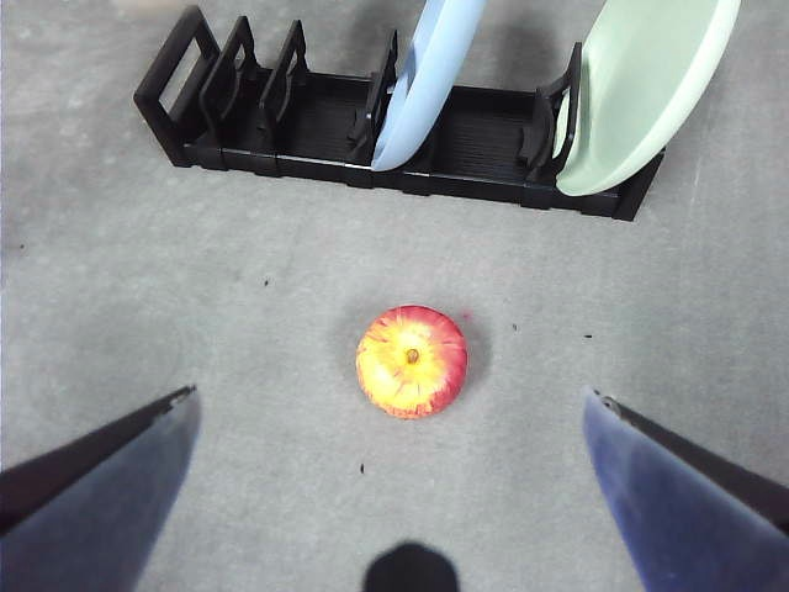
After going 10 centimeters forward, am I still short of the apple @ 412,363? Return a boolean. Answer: true
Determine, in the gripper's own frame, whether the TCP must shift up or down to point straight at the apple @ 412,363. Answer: Move the gripper down.
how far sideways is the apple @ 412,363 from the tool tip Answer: 0.5 centimeters to the right, approximately.
